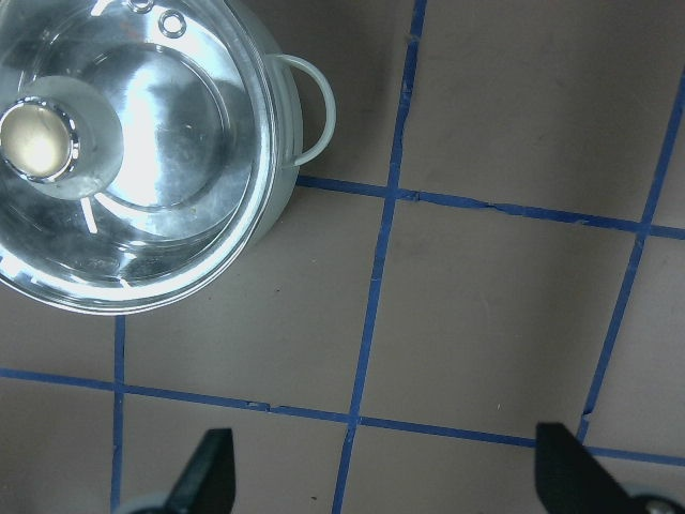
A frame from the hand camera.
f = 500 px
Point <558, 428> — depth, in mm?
137

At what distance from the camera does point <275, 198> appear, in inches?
14

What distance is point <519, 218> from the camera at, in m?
0.46

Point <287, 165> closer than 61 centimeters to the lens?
yes

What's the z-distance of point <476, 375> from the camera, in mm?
498

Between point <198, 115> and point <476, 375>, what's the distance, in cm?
35

